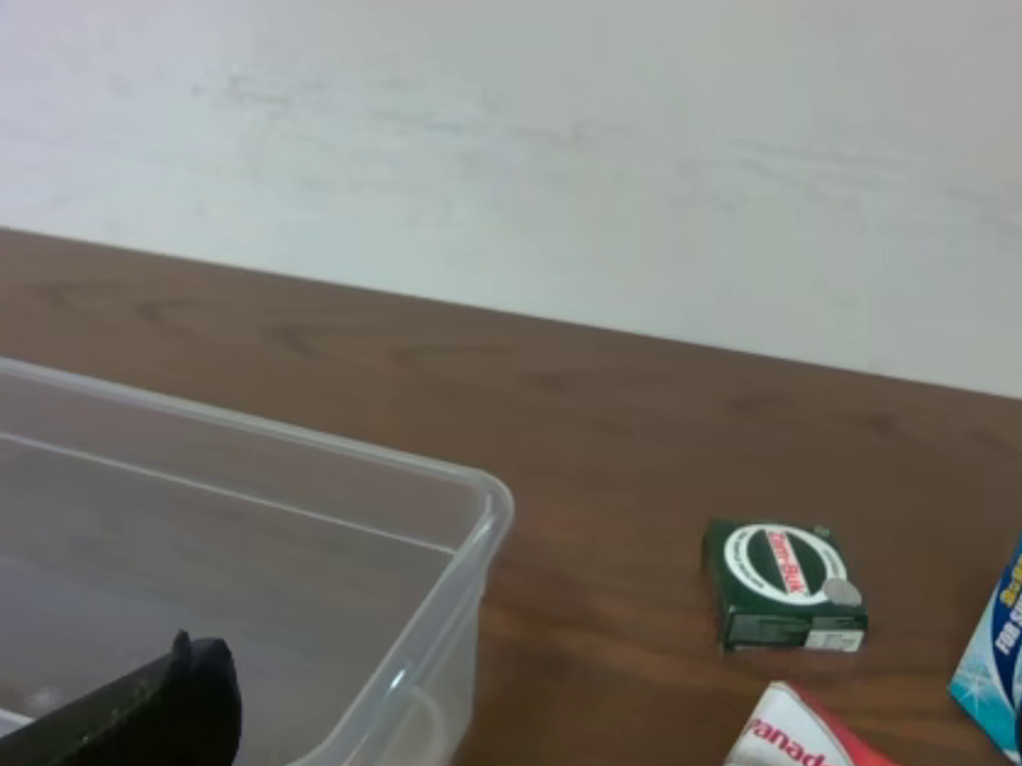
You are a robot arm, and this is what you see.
Edge to edge, the green Zam-Buk box spans 2.4 in.
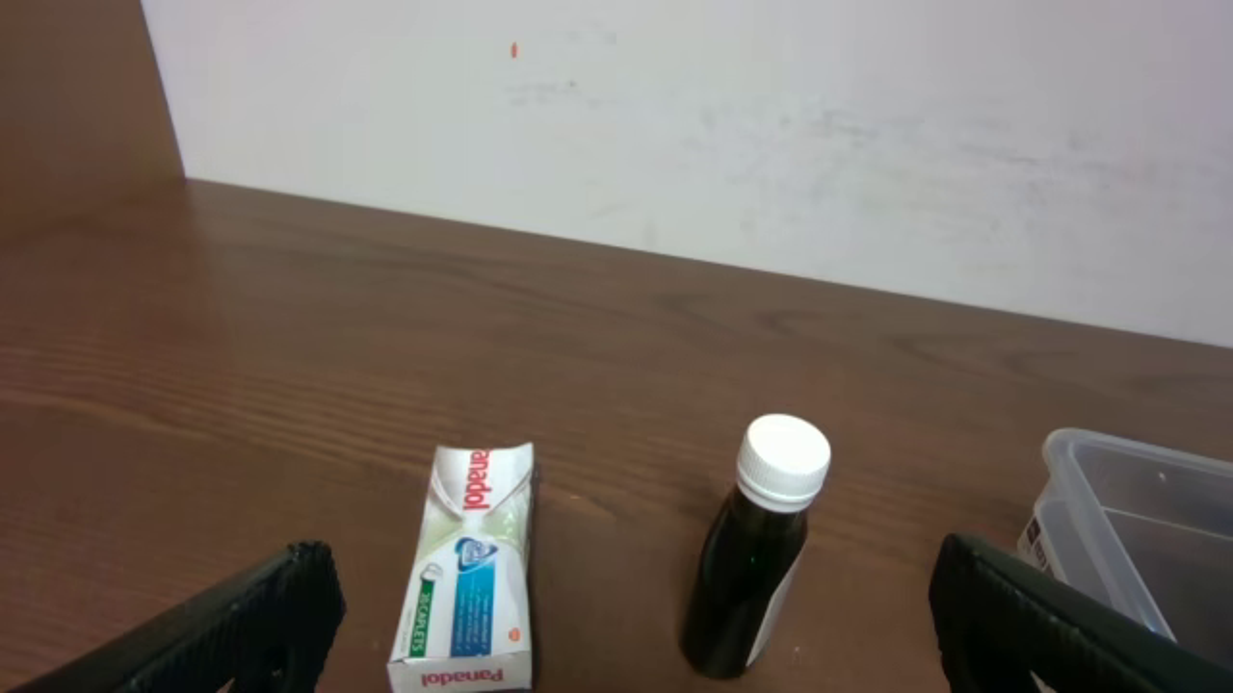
Edge to edge, the white cap spans 1.1 in.
